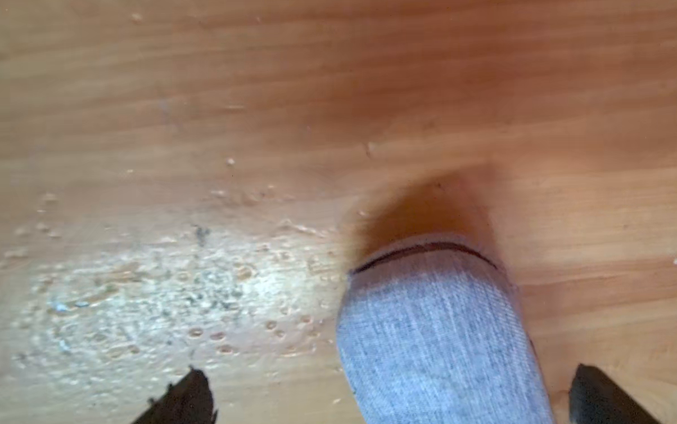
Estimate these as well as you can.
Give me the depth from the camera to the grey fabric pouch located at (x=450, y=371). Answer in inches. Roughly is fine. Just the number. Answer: 5
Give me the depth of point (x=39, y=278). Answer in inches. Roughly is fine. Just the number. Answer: 6
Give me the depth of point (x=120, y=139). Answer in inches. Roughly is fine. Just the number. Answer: 5
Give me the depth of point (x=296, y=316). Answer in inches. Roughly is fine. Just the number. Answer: 6
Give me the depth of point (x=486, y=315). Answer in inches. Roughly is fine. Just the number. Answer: 4
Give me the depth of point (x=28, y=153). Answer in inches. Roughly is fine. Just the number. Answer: 5
